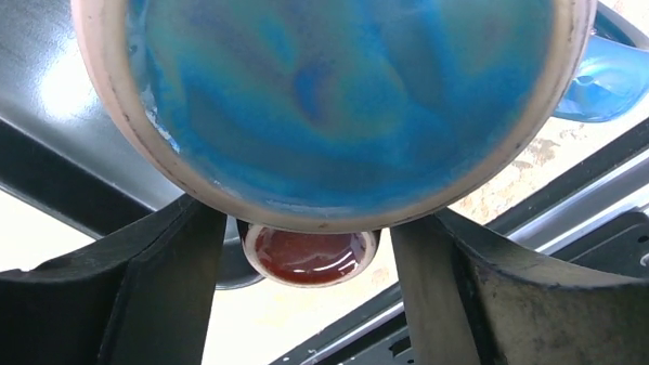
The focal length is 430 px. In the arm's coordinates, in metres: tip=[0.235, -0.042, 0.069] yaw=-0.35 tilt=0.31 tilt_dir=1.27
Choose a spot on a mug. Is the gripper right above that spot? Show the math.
Mug: at (329, 47)
Going straight down, the gripper lands at: (306, 185)
Gap right in the image: about 0.006 m
Gap up in the image: about 0.071 m
Image right, in the arm's axes = (cos(yaw), sin(yaw)) = (cos(-0.35), sin(-0.35)) = (0.939, -0.343)
Image up, in the arm's axes = (-sin(yaw), cos(yaw)) = (0.343, 0.939)
Move = gap right * image right + gap up * image up = 0.006 * (0.939, -0.343) + 0.071 * (0.343, 0.939) = (0.030, 0.065) m
Goal = tip + move = (0.235, -0.042) + (0.030, 0.065) = (0.265, 0.023) m
Distance to move = sqrt(0.030^2 + 0.065^2) = 0.072 m
Lined up (within 0.02 m)? 0.072 >= 0.02, so no
